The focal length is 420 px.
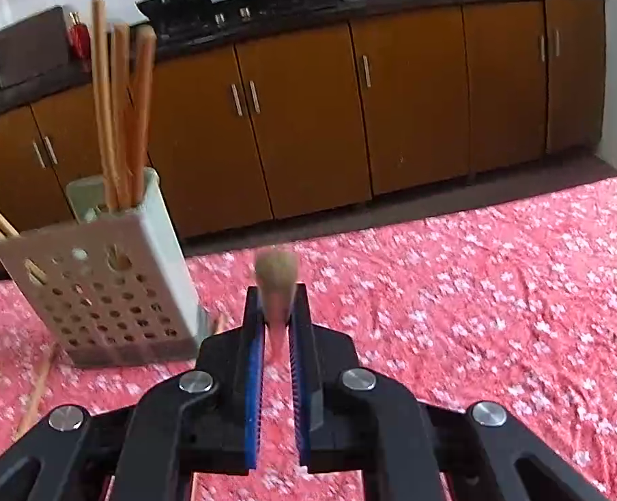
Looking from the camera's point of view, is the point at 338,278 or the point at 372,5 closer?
the point at 338,278

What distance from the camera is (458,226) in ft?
1.372

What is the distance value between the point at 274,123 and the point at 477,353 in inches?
47.77

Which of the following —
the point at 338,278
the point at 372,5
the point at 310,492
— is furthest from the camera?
the point at 372,5

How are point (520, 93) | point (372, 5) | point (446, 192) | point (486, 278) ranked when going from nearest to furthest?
1. point (486, 278)
2. point (372, 5)
3. point (520, 93)
4. point (446, 192)

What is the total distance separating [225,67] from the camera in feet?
4.041

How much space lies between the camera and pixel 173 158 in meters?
1.386

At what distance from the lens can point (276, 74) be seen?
1.267 meters

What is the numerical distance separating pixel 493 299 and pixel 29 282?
0.366 metres

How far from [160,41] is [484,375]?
142.8 cm

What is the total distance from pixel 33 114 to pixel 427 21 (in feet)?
4.647

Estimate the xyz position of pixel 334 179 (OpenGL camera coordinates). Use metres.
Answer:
(0.095, 0.259, -1.526)

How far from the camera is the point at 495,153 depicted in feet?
5.100

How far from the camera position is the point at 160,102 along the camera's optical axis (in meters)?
1.263

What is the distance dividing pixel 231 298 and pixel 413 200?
1.359 metres

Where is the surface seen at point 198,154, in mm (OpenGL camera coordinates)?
(-379, 327, -1391)

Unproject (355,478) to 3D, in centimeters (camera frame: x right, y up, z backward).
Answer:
(3.0, -13.9, -22.8)

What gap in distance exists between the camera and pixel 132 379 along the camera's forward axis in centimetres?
31.3

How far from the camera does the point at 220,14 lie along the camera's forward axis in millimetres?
1300

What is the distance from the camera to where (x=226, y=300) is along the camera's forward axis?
378 millimetres

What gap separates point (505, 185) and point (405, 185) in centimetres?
44.1

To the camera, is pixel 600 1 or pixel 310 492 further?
pixel 600 1

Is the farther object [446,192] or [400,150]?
[446,192]
